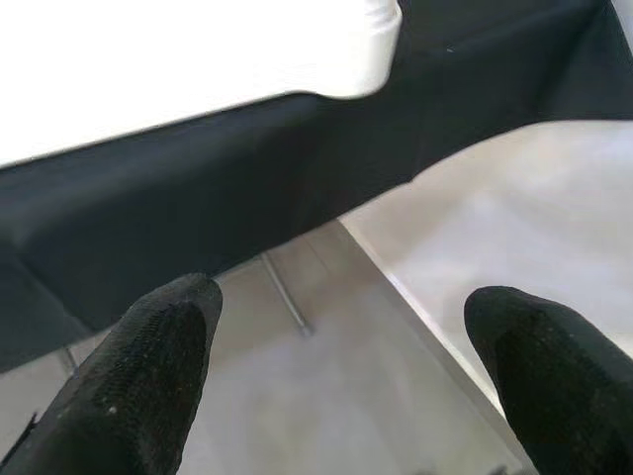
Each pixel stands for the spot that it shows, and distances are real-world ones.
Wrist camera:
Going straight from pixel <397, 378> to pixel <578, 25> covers 68.7 cm.
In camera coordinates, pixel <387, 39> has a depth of 24.0 cm.
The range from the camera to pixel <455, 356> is 83.4 cm.
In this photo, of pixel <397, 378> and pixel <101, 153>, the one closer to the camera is pixel <101, 153>.
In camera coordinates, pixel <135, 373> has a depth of 6.3 cm.
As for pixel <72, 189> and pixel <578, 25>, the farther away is pixel <578, 25>.
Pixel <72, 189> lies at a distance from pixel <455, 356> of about 78.4 cm.
